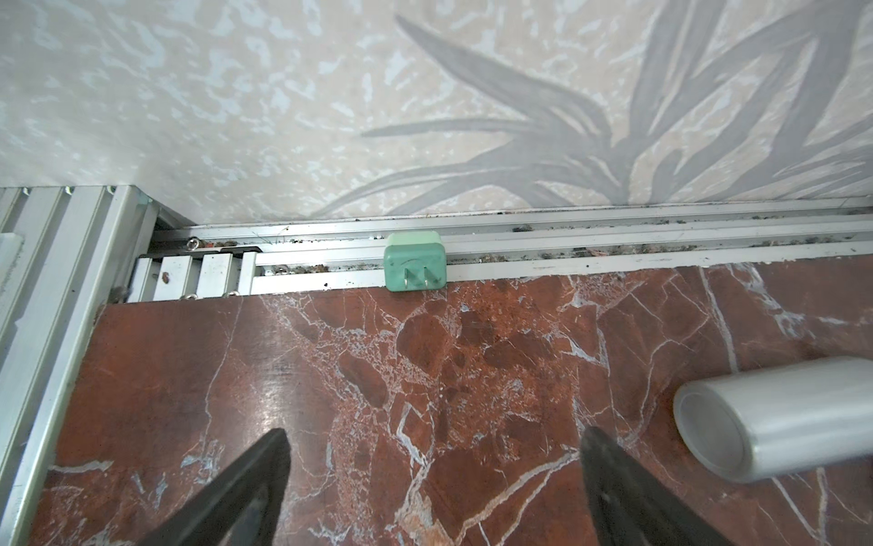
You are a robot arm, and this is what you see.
L/R of the green plug w.r.t. gripper = left
the green plug up/down offset (gripper frame) = 0.003 m up
the silver spray bottle sideways correction = 0.172 m to the right
